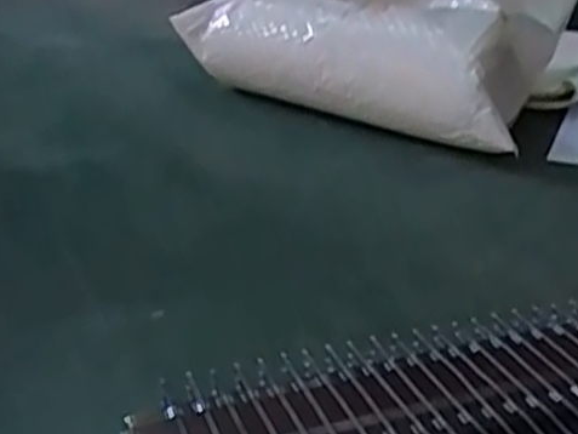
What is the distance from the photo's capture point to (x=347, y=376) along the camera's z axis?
45.4cm

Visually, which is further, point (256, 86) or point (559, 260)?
point (256, 86)

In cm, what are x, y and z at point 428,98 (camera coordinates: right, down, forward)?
(11.7, -9.9, 76.5)

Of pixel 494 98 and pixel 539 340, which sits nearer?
pixel 539 340

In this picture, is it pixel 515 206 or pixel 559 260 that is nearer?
pixel 559 260

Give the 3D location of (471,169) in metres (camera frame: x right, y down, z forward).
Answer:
(0.152, -0.040, 0.757)

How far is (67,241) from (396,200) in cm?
33.9

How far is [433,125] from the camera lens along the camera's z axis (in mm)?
760

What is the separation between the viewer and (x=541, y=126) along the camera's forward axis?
0.828 metres

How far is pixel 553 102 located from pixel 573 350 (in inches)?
17.11

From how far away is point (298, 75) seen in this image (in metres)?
0.846

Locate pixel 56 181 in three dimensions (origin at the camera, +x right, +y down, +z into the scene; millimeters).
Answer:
(-208, -32, 831)

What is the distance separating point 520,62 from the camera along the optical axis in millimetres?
801

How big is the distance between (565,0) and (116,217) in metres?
0.473

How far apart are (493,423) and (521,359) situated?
0.186 feet

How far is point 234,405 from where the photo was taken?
0.434 meters

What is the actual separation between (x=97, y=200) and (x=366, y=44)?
11.58 inches

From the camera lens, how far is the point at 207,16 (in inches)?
36.10

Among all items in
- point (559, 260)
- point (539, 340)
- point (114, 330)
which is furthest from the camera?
point (559, 260)

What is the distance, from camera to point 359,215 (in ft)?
2.328

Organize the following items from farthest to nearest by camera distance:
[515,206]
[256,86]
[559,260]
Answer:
[256,86], [515,206], [559,260]

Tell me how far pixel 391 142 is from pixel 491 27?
0.427 feet

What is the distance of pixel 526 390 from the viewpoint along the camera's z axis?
43.7 cm
